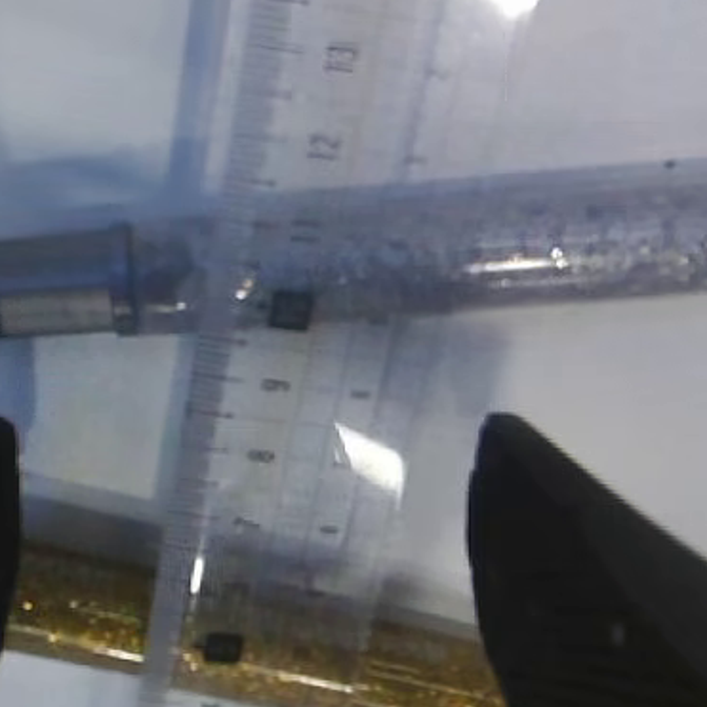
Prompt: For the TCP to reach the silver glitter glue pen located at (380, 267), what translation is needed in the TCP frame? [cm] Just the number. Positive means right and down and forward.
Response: (1.6, -2.9, 0.2)

